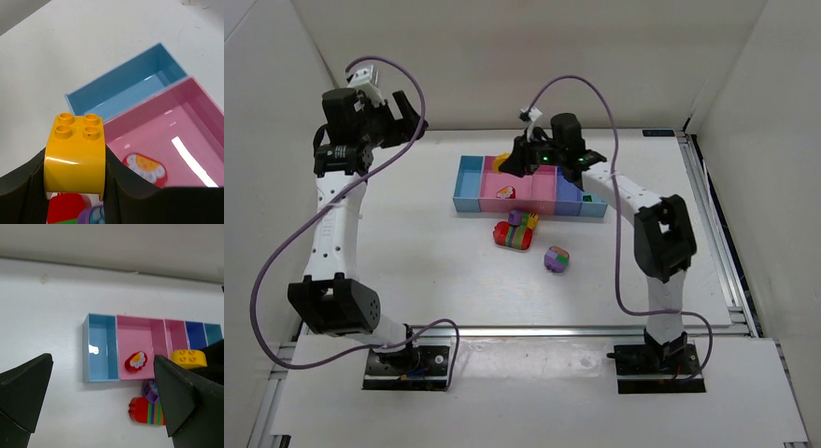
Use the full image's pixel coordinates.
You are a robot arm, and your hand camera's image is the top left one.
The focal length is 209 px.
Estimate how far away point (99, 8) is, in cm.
48.3
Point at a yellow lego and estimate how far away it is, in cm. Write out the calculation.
Location: (74, 157)
Opposite edges: (44, 153), (105, 156)
Apparent size = sqrt((105 - 44)^2 + (156 - 153)^2) = 61 px
Actual size ≈ 3.2 cm
Depth = focal length * actual size / apparent size = 209 * 3.2 / 61 = 11.0 cm
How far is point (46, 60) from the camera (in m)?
0.479
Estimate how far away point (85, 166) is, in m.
0.105
